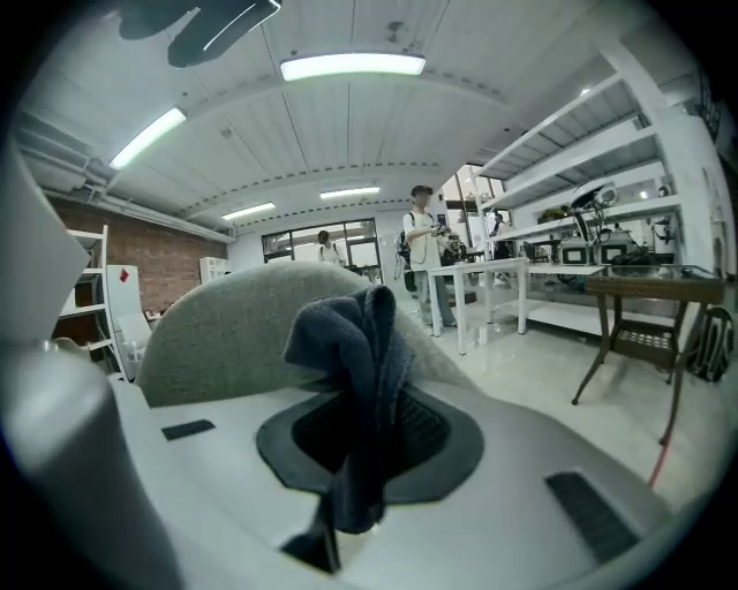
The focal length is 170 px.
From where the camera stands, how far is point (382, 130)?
80.34 inches

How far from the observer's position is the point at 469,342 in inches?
62.09

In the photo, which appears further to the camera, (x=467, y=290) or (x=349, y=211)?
(x=349, y=211)

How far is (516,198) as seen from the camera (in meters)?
1.475

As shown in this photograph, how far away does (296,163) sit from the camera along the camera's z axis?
2.468 m

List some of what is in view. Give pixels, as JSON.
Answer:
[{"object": "ribbed white ceiling", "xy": [345, 126]}]

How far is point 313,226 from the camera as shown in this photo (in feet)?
15.325

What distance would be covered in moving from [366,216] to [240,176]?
10.927 ft

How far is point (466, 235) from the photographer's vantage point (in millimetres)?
5627

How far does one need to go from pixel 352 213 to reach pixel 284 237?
2077 mm

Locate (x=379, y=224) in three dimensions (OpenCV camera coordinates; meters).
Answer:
(0.183, -1.913, 4.901)

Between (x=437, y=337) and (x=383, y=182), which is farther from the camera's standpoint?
(x=383, y=182)

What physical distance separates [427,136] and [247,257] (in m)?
5.243

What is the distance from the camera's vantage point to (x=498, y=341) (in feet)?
4.693

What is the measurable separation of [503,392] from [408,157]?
3.692m

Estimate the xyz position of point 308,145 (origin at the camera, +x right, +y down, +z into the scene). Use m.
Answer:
(-0.996, -2.197, 2.114)

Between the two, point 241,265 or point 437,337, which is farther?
point 241,265

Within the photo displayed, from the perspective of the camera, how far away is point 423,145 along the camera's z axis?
96.20 inches
